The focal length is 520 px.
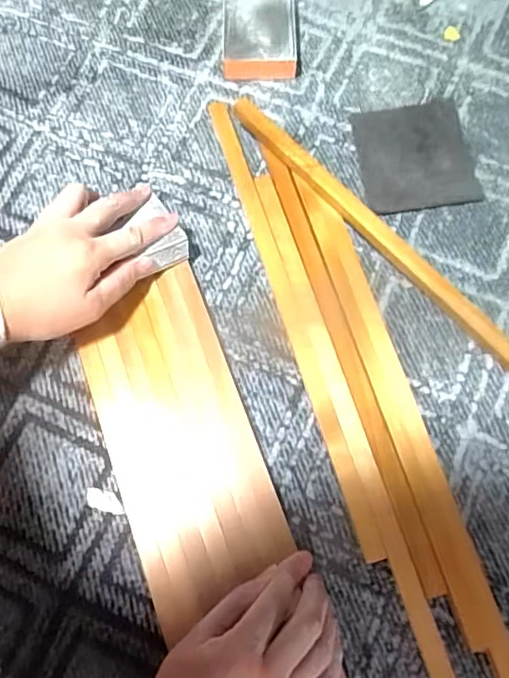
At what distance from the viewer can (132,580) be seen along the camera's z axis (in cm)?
37.6

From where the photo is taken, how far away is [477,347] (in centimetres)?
42.1

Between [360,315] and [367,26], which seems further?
[367,26]

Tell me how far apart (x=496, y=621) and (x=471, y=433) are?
12.8 cm

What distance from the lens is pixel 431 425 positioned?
0.406 meters

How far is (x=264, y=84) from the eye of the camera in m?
0.513

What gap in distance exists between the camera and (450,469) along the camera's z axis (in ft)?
1.302

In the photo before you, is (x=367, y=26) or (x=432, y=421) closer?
(x=432, y=421)

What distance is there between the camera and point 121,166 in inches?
19.18

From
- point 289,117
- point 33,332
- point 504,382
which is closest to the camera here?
point 33,332

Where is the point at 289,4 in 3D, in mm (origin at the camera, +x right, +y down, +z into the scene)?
(34, -325, 506)

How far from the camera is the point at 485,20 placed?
532mm

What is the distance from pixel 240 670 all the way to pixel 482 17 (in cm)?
61.8

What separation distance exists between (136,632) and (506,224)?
1.446 feet

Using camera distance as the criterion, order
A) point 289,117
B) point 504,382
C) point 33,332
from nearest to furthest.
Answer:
point 33,332 → point 504,382 → point 289,117

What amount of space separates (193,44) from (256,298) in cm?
28.5

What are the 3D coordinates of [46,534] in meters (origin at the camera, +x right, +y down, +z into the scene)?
(-0.153, 0.143, 0.382)

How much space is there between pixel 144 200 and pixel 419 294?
0.793ft

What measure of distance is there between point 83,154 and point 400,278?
1.031ft

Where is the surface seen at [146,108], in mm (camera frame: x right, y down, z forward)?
(-105, -225, 508)

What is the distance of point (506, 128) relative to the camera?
490mm

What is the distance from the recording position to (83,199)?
0.398 m
